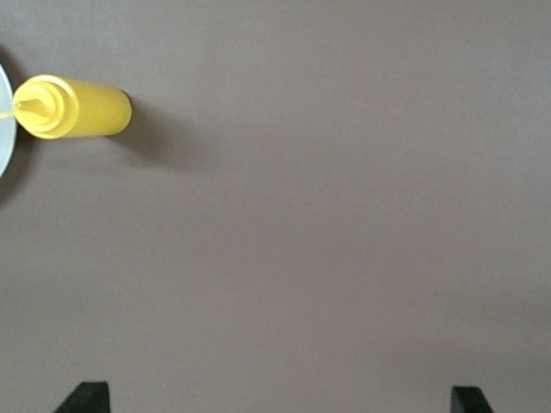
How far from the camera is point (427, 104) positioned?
558 millimetres

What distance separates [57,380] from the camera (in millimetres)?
626

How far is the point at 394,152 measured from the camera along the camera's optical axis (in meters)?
0.57

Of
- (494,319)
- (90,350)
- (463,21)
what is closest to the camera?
(463,21)

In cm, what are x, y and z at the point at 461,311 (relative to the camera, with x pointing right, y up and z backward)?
(19.0, -10.7, -58.2)

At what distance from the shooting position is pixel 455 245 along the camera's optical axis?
22.60 inches

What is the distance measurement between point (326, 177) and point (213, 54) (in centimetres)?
16.2

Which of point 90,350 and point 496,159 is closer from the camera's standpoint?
point 496,159

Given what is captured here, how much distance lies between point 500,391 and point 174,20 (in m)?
0.50

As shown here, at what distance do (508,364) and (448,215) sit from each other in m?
0.17

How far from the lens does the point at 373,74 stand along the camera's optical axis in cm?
55.8

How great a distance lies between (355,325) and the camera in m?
0.59

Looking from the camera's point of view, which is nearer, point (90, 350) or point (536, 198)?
point (536, 198)

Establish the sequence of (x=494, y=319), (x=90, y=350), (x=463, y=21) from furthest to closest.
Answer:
(x=90, y=350) → (x=494, y=319) → (x=463, y=21)

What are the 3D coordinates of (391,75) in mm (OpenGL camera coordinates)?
(113, 128, -557)

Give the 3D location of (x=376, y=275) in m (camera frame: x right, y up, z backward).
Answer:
(0.102, -0.070, -0.584)

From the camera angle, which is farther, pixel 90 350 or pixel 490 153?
pixel 90 350

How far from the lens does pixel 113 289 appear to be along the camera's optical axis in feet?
2.00

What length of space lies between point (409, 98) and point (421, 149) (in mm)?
52

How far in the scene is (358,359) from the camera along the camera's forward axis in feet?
1.96

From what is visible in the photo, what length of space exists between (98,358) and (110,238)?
0.418 feet

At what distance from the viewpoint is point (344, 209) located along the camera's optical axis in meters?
0.58

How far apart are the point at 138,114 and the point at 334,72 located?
19.6cm
